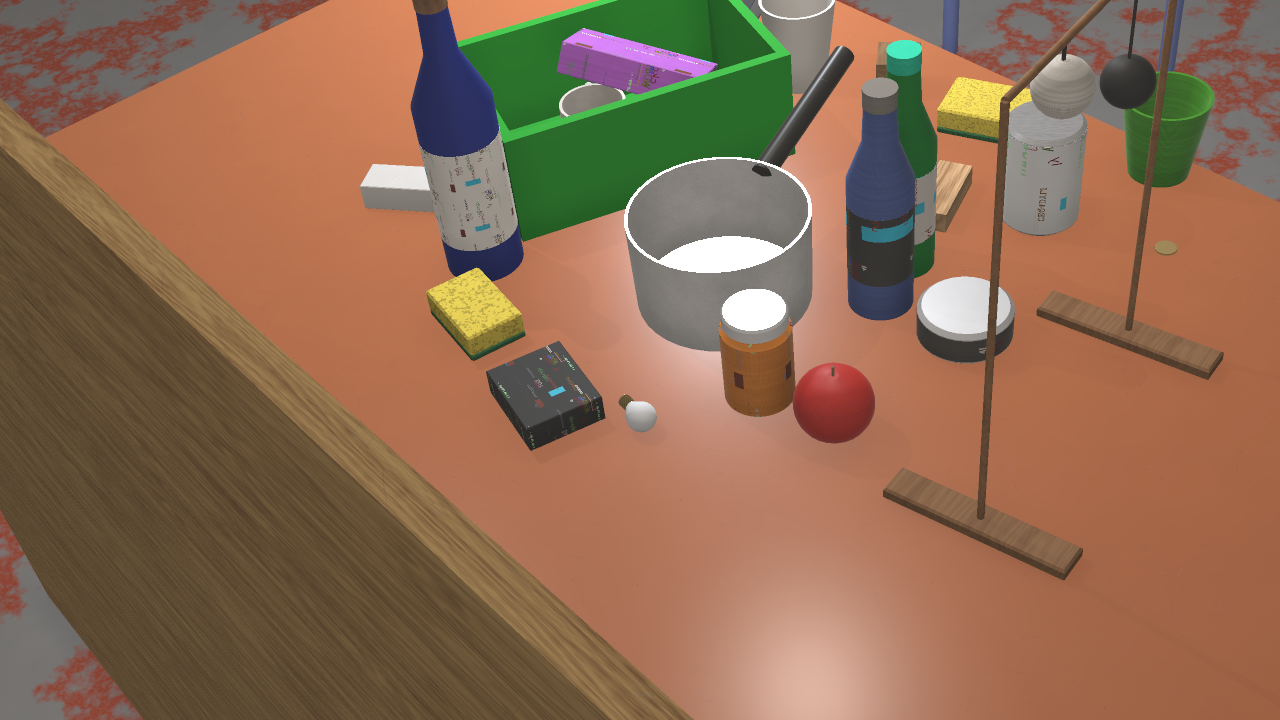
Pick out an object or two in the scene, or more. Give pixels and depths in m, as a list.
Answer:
- bottle (880, 211): 1.378 m
- ball (1064, 87): 1.048 m

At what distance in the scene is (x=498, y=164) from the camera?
4.896 feet

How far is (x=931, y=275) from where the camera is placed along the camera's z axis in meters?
1.50

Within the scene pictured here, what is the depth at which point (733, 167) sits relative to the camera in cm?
151.4

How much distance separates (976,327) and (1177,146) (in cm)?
30.6

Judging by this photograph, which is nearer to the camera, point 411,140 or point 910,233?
point 910,233

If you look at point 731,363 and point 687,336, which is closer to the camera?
point 731,363

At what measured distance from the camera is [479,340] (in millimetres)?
1468

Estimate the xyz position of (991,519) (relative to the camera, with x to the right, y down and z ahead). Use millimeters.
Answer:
(276, 125, 1261)

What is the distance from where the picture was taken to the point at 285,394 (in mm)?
681

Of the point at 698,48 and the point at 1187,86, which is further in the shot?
the point at 698,48

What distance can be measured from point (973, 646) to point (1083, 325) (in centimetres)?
36.1

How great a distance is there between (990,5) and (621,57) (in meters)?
1.60

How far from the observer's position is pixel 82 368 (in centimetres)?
100.8

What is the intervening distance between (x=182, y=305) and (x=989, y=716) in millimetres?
675

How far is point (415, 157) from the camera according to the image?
173.2cm

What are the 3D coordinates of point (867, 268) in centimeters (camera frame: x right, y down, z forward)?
(20.2, -8.1, 142.6)

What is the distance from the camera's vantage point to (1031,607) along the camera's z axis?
121.0 cm
